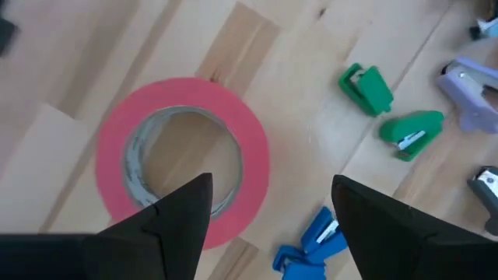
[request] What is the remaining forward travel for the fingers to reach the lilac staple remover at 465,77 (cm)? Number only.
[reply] 8.4
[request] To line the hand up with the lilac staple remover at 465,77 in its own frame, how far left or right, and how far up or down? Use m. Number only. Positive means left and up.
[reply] (-0.139, 0.036)
